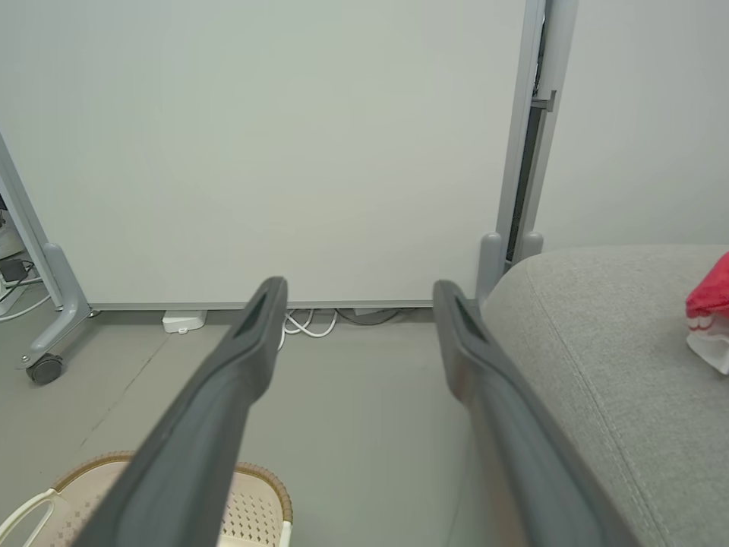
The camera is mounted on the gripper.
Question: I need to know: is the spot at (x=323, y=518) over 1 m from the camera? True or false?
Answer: false

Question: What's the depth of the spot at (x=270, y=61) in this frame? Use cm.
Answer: 60.0 cm

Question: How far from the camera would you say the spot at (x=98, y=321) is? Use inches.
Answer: 37.2 in

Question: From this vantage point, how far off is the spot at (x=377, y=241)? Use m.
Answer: 0.761 m

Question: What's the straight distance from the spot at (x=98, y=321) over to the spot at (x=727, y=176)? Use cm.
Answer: 142.3 cm

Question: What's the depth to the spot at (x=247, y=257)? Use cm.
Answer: 79.3 cm

